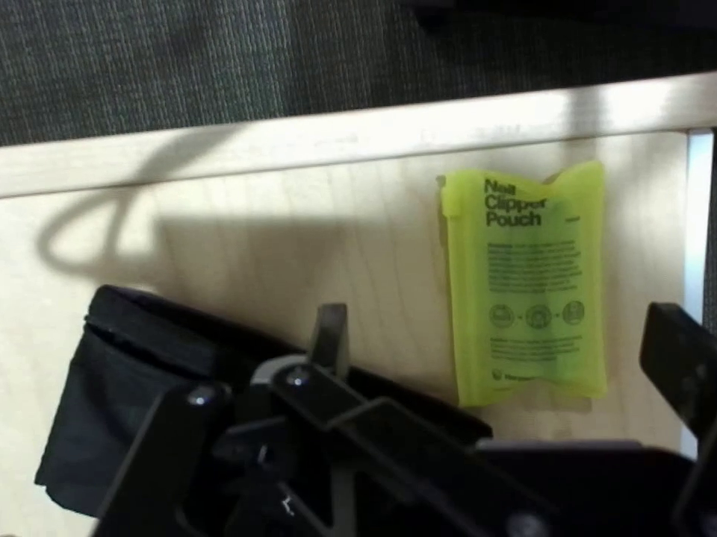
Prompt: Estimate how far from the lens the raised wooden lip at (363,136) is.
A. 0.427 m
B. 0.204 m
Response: B.

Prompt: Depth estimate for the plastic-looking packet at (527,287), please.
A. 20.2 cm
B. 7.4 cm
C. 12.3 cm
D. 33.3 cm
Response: A.

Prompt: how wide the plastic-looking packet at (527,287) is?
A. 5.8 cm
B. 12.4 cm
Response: A.

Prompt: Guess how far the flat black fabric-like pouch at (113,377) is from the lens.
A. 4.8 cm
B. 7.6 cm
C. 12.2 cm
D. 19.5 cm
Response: D.

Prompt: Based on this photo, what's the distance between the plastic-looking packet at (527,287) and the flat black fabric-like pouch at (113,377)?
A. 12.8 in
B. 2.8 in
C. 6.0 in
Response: C.

